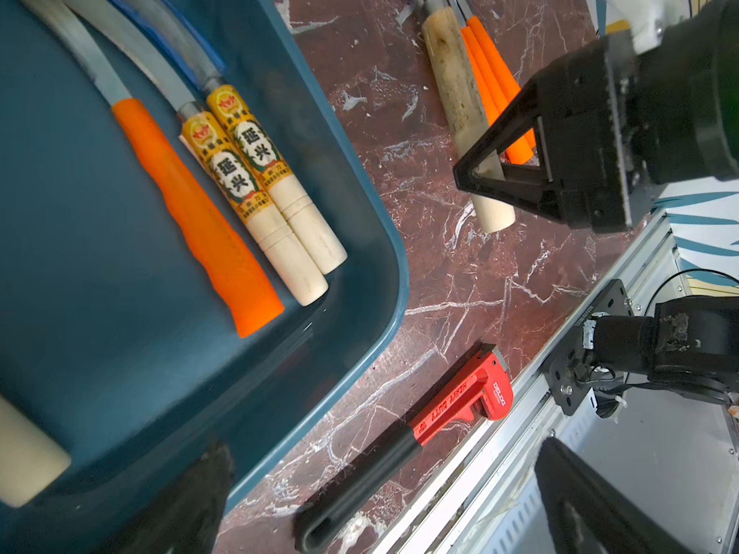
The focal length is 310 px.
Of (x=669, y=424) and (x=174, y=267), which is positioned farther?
(x=669, y=424)

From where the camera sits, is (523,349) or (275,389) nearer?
(275,389)

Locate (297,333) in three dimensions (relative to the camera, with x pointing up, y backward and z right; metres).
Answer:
(-0.037, -0.221, -0.050)

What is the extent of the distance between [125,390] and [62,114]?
0.147 meters

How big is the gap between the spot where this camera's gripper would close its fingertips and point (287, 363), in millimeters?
129

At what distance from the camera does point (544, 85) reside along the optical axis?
0.121m

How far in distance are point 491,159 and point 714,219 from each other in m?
0.562

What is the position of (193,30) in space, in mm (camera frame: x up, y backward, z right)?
(147, -201, -111)

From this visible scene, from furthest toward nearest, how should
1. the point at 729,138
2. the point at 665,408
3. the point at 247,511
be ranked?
the point at 665,408
the point at 247,511
the point at 729,138

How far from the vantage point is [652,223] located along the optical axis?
49.8 centimetres

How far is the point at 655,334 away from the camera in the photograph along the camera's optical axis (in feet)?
1.015

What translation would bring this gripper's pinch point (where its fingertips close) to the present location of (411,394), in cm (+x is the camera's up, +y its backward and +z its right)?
(-4.7, -17.7, 3.3)

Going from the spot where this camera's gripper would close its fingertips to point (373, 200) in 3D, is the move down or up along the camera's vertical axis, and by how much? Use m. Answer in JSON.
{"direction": "up", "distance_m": 0.093}

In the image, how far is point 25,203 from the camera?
0.555 feet

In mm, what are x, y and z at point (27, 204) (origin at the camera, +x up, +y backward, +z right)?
(35, -170, -178)

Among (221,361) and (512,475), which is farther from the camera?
(512,475)

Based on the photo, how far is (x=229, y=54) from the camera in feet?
0.667

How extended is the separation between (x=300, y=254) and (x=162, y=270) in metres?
0.081

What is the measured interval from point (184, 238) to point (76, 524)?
14.7 centimetres

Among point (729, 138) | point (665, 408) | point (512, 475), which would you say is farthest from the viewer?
point (665, 408)

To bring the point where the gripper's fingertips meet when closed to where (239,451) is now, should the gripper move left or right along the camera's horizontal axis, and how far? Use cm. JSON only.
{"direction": "left", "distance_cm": 7.1}

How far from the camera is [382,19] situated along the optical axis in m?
0.282

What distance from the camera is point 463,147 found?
19.5 centimetres

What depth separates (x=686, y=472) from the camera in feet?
1.576

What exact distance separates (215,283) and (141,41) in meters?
0.139

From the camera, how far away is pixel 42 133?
0.174 m

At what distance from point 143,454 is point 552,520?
20.8cm
